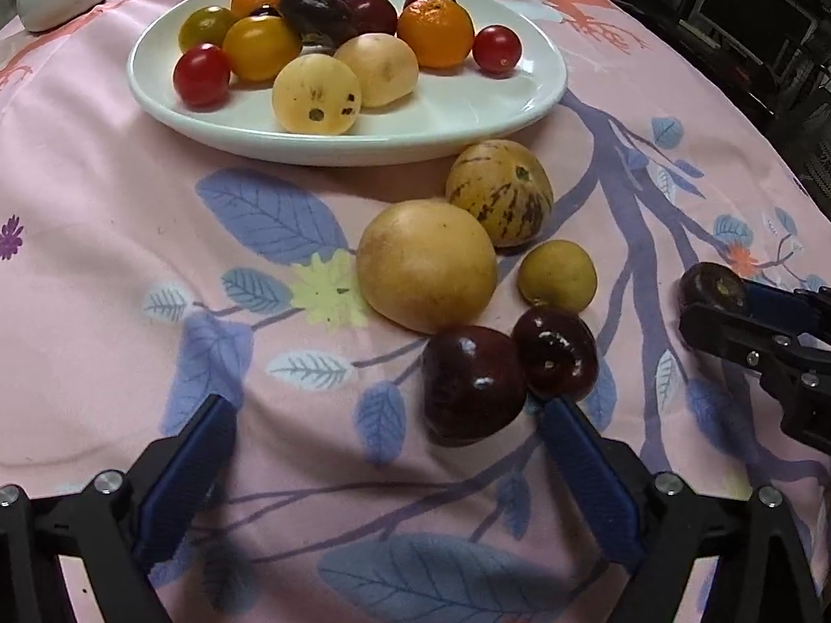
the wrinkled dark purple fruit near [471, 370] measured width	0.03 m.
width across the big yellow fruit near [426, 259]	0.04 m.
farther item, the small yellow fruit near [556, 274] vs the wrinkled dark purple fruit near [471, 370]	The small yellow fruit.
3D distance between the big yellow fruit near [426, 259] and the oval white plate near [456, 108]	0.12 m.
